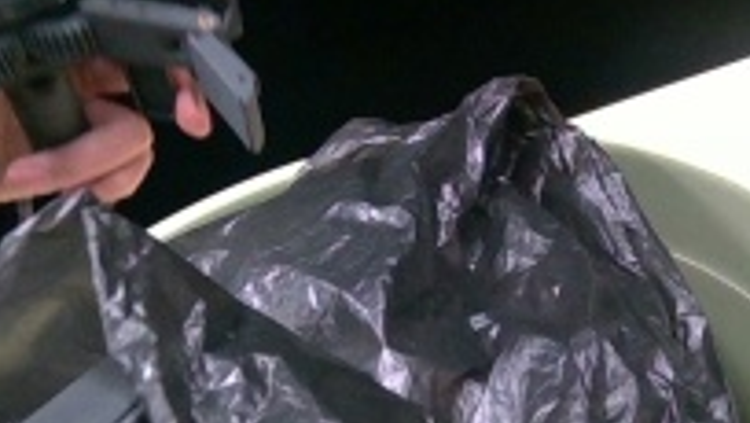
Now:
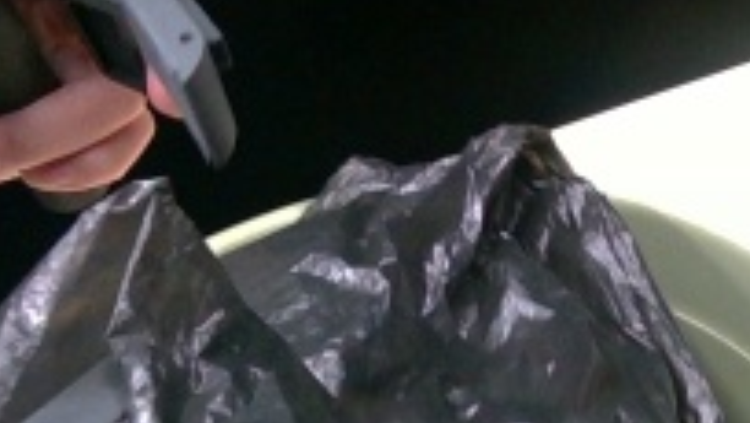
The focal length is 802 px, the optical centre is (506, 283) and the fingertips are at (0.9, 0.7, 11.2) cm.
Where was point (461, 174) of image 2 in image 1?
[461, 123]
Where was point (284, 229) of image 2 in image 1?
[297, 185]
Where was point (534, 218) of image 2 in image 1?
[529, 165]
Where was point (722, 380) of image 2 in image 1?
[717, 310]
